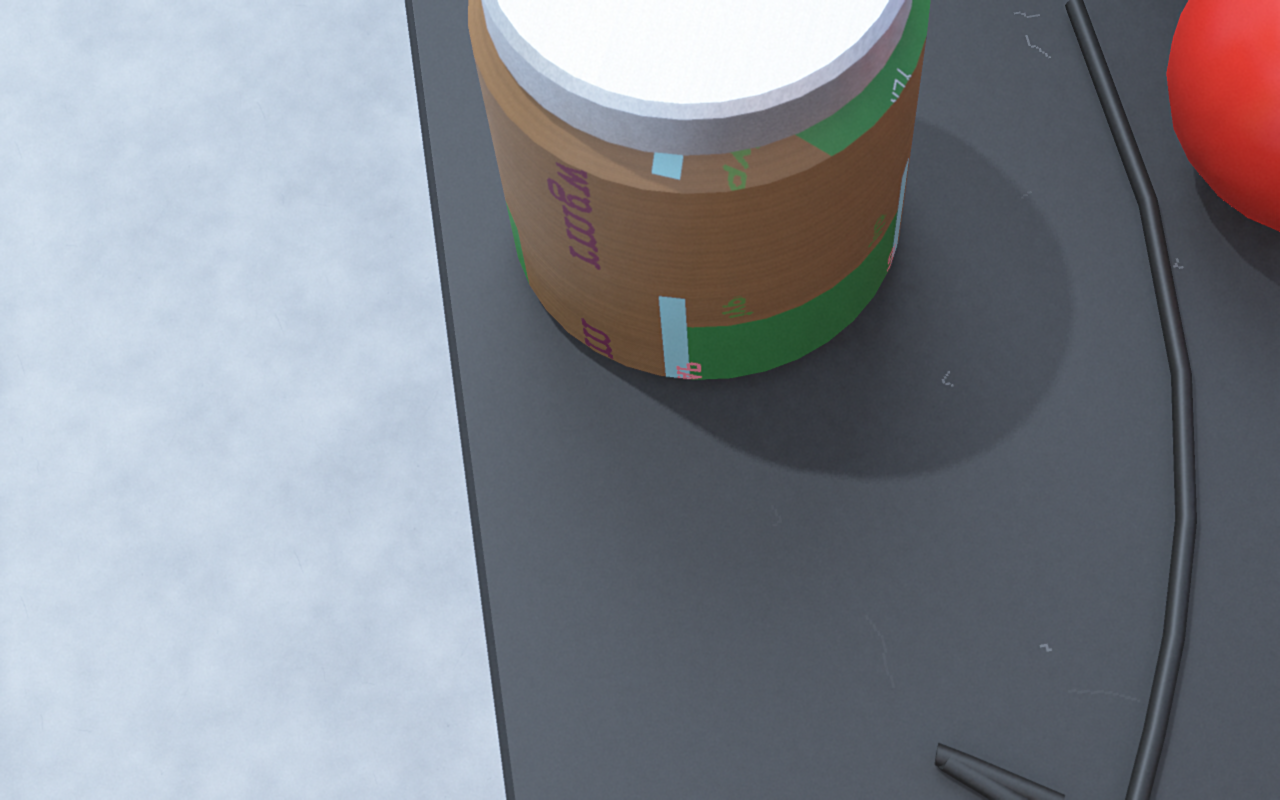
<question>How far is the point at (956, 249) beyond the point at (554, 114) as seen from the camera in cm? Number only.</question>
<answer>8.4</answer>
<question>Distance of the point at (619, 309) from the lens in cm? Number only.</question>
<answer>38.3</answer>
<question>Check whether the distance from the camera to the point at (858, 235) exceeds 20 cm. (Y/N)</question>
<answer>Y</answer>
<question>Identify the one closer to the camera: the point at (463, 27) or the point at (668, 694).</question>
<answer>point at (668, 694)</answer>
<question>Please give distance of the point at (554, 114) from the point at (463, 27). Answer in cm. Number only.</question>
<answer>12.6</answer>
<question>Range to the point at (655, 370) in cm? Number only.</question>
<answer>40.2</answer>
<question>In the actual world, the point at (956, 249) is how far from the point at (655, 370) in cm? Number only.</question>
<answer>7.4</answer>
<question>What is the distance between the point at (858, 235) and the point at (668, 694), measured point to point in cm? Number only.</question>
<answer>9.9</answer>
